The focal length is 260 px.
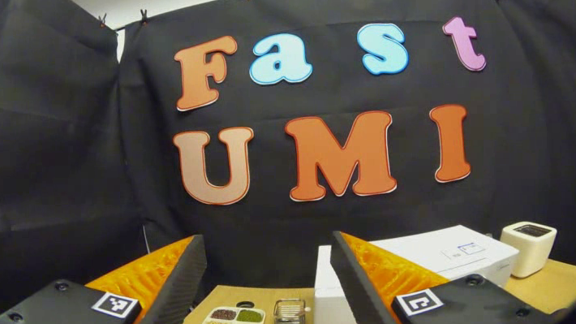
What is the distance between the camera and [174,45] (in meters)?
0.958

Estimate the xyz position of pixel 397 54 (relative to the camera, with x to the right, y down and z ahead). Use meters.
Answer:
(0.418, -0.429, 0.817)

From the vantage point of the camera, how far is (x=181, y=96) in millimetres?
930

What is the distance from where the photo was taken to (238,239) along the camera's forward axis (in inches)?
36.23

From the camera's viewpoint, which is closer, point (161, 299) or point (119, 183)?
point (161, 299)

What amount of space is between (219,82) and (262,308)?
3.049ft

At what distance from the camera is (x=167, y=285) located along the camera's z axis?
101 mm

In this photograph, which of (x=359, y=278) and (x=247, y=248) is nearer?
(x=359, y=278)

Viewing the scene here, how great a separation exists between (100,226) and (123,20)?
53.14 inches

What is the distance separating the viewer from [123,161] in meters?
0.917

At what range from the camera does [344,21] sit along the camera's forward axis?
863mm

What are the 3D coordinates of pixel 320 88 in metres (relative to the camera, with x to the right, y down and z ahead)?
(0.119, -0.286, 0.869)

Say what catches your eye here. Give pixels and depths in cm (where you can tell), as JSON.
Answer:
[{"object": "white container", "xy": [528, 236]}, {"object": "small metal basket", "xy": [289, 317], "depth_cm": 56.2}]

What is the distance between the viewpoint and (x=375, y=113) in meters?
0.825

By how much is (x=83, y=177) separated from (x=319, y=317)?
844mm

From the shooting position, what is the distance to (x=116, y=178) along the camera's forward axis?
858mm

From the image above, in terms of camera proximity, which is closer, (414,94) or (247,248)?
(414,94)

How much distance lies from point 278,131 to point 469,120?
685 millimetres
